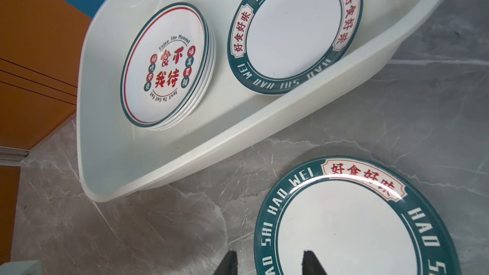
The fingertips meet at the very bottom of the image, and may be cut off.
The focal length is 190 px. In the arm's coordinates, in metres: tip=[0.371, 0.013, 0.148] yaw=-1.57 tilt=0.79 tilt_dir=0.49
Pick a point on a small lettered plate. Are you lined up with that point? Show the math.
Small lettered plate: pixel (341, 208)
Going straight down, the gripper lands at: (318, 224)
Offset right in the image ≈ 0.025 m
Offset up in the image ≈ 0.017 m
Image right, in the arm's axes = (cos(yaw), sin(yaw)) = (cos(-1.57), sin(-1.57)) = (0.001, -1.000)
Image up, in the arm's axes = (-sin(yaw), cos(yaw)) = (1.000, 0.001)
Move = offset right · image right + offset up · image up = 0.025 · (0.001, -1.000) + 0.017 · (1.000, 0.001) = (0.017, -0.025) m
Goal = tip + move = (0.371, 0.013) + (0.017, -0.025) = (0.388, -0.012) m
Distance to move = √(0.017² + (-0.025)²) = 0.030 m
Lined up (within 0.02 m)? 0.030 ≥ 0.02, so no
